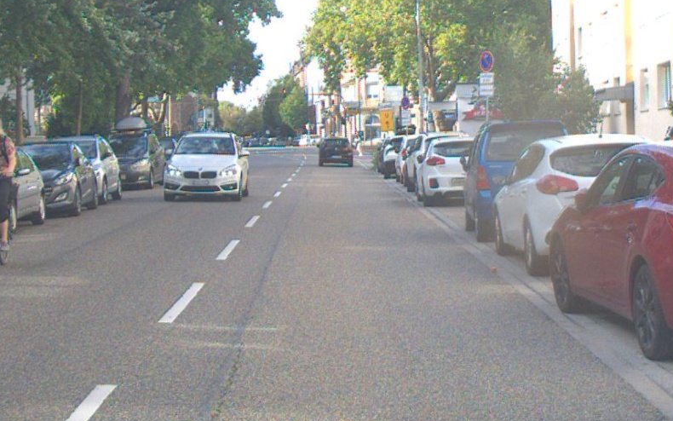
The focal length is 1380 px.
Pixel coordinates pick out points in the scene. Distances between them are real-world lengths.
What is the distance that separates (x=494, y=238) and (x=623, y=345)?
10354 mm

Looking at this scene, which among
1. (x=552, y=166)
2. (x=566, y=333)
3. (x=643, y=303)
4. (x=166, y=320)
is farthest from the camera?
(x=552, y=166)

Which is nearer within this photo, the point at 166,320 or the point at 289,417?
the point at 289,417

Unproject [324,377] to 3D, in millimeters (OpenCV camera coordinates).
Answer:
(-79, 1041, 9088)

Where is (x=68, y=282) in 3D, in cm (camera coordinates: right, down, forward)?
(-280, 72, 1455)

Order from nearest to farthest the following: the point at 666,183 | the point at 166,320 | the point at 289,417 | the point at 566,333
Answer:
the point at 289,417 < the point at 666,183 < the point at 566,333 < the point at 166,320

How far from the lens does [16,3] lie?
42.3 meters

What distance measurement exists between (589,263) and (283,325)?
260 cm

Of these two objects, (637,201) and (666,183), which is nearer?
(666,183)

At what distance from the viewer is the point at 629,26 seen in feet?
167

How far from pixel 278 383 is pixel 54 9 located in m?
36.3

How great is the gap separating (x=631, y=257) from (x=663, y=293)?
0.91 metres

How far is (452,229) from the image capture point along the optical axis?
22710 mm

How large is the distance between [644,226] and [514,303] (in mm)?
3224

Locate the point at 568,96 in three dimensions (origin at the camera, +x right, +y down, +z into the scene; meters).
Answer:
(9.13, -4.26, 53.63)

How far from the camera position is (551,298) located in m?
13.2

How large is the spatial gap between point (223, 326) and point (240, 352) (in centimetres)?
130

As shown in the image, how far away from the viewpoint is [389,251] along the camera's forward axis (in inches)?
729

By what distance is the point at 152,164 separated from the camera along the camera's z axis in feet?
135

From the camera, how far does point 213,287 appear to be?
1427cm

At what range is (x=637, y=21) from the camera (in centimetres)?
4777

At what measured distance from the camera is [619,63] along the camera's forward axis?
52.3m

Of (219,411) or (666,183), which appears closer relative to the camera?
(219,411)
